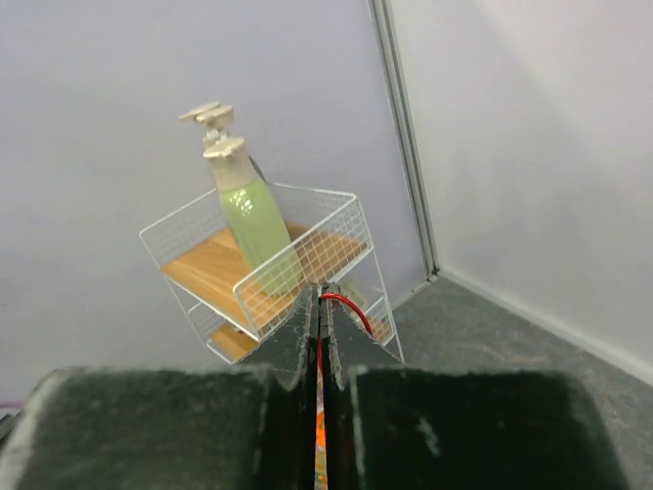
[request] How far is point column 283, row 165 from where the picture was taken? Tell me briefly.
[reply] Close to 0.808 m.
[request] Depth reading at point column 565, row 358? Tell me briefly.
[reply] 0.761 m, roughly.
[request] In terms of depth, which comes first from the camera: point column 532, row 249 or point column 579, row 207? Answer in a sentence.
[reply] I'd say point column 579, row 207.
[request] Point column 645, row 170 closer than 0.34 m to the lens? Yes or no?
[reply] No
